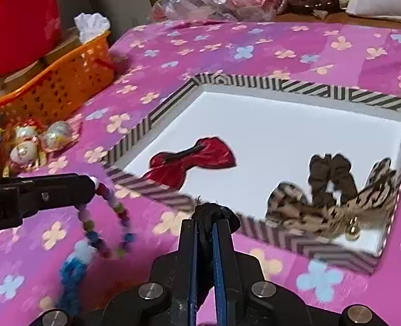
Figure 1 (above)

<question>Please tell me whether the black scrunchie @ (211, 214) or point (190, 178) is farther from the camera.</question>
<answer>point (190, 178)</answer>
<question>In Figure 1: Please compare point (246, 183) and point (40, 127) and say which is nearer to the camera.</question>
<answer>point (246, 183)</answer>
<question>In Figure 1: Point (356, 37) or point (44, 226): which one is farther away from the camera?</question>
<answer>point (356, 37)</answer>
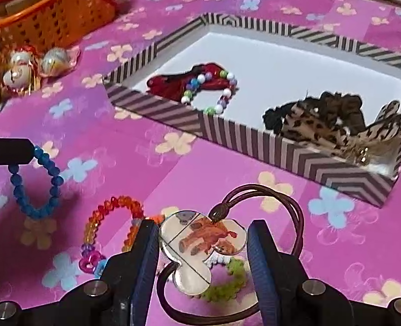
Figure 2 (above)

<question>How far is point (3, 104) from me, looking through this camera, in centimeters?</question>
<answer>43.2 centimetres</answer>
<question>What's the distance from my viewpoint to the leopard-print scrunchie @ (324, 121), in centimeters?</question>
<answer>26.0 centimetres</answer>
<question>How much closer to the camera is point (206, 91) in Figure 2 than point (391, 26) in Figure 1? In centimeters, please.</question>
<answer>30.4 centimetres</answer>
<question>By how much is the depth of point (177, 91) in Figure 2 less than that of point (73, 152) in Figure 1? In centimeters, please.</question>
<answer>13.2 centimetres</answer>
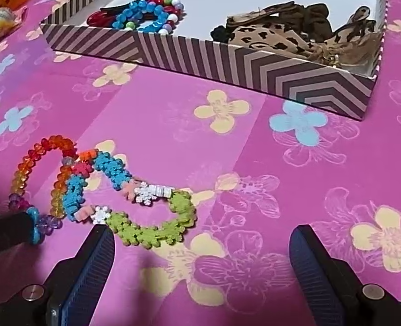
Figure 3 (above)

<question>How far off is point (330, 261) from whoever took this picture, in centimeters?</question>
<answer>8.9 centimetres</answer>
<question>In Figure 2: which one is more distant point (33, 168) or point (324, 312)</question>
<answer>point (33, 168)</answer>
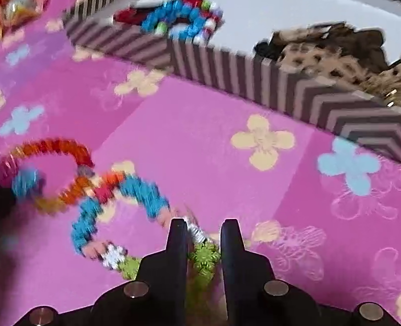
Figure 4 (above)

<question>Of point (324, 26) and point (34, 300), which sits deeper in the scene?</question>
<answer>point (324, 26)</answer>
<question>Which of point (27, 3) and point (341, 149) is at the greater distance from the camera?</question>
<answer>point (27, 3)</answer>
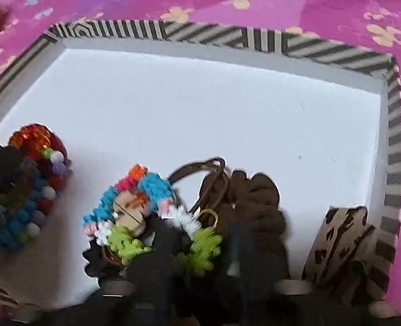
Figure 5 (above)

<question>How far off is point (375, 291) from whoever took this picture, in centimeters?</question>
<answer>10.0 centimetres</answer>
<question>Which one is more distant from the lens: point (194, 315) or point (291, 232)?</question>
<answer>point (291, 232)</answer>
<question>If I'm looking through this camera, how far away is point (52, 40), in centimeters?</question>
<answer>29.2 centimetres</answer>
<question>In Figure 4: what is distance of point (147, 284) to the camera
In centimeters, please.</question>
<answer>8.2 centimetres</answer>
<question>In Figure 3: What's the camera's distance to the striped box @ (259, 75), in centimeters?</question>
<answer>20.1 centimetres</answer>
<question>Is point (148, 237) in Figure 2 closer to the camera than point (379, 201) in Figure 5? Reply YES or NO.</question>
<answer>YES</answer>
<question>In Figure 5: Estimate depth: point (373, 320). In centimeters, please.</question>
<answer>6.3 centimetres</answer>
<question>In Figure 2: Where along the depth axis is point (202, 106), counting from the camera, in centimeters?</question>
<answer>34.3 centimetres</answer>
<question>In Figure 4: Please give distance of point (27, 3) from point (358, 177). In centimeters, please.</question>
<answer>45.2 centimetres</answer>
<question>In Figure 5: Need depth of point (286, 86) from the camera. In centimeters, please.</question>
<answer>21.4 centimetres</answer>
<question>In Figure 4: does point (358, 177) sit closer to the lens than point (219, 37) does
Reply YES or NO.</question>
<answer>YES</answer>
